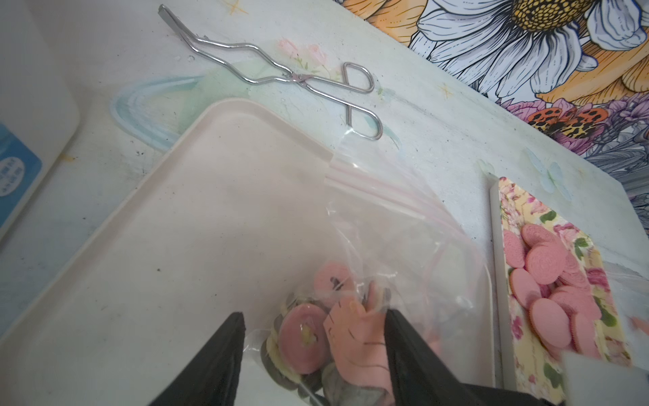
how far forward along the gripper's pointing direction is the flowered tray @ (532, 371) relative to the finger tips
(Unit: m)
Approximately 0.065 metres.
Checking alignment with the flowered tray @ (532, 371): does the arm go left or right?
I'd say right.
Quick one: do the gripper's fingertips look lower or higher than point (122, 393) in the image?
In the image, the gripper's fingertips appear higher than point (122, 393).
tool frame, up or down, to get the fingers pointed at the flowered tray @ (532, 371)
It's down.
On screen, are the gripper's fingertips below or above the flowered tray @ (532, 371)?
In the shot, the gripper's fingertips are above the flowered tray @ (532, 371).
